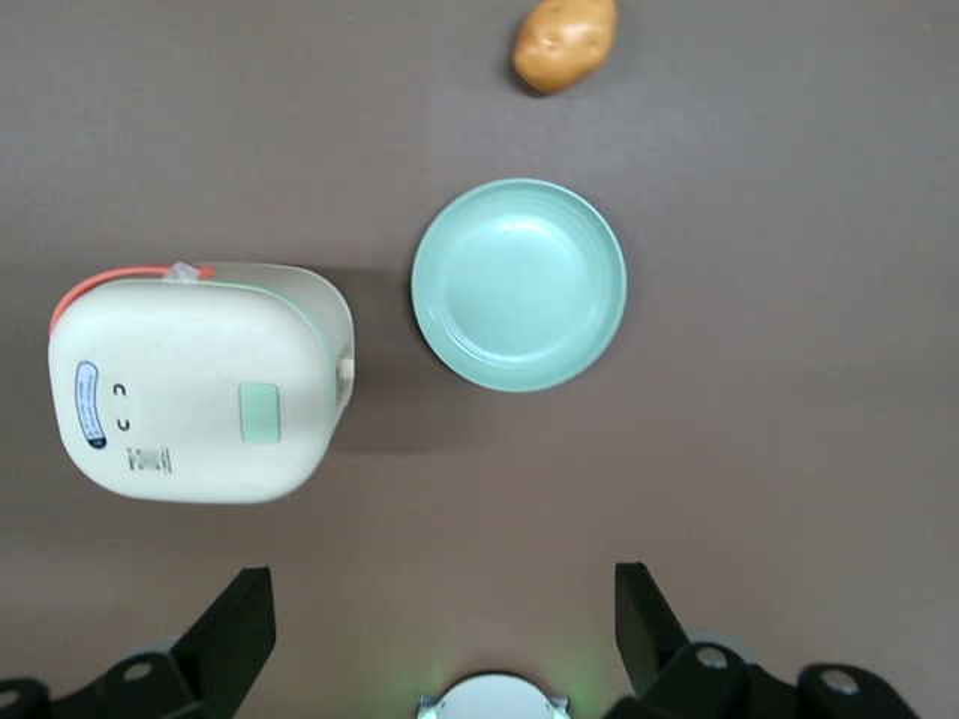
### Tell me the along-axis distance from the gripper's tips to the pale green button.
23.9 centimeters

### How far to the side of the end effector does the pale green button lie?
14.7 centimeters to the left

